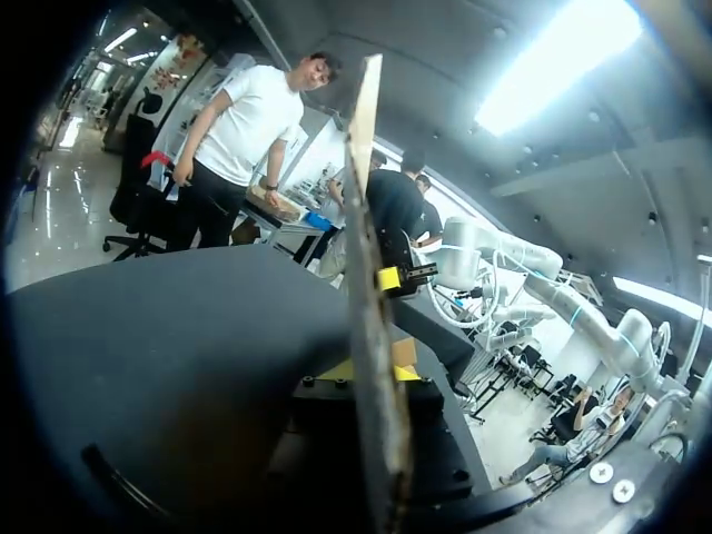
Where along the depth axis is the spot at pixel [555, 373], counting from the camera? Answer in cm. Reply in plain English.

Somewhere near 371cm.

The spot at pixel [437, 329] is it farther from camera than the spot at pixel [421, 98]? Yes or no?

No

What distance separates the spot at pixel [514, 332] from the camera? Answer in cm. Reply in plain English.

Somewhere near 160cm.

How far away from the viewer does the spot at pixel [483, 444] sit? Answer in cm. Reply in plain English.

About 156cm from the camera.

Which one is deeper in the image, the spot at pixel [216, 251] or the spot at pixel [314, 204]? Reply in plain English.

The spot at pixel [314, 204] lies farther out.

